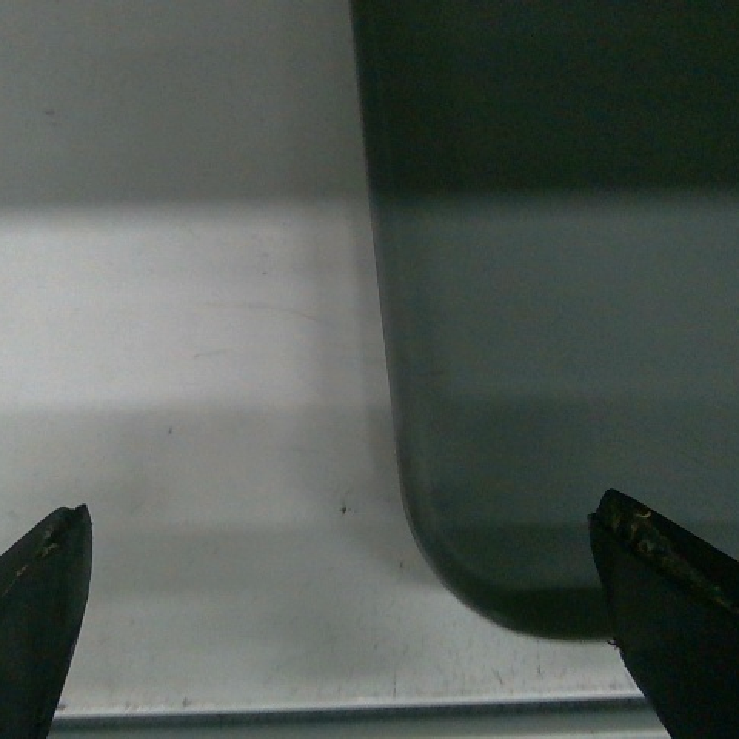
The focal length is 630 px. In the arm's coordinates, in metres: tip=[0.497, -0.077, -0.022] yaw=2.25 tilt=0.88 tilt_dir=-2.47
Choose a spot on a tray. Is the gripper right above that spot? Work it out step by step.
Tray: at (545, 308)
Going straight down, the gripper lands at: (323, 545)
Gap right in the picture ≈ 0.053 m
Gap up in the picture ≈ 0.051 m
Picture right, in the arm's axes = (cos(yaw), sin(yaw)) = (cos(2.25), sin(2.25)) = (-0.628, 0.778)
Picture up, in the arm's axes = (-sin(yaw), cos(yaw)) = (-0.778, -0.628)
Move = gap right × picture right + gap up × picture up = 0.053 × (-0.628, 0.778) + 0.051 × (-0.778, -0.628) = (-0.073, 0.009) m
New position = tip + move = (0.497, -0.077) + (-0.073, 0.009) = (0.424, -0.068) m
Distance to move = √((-0.073)² + 0.009²) = 0.074 m
Lined up (within 0.02 m)? 0.074 ≥ 0.02, so no
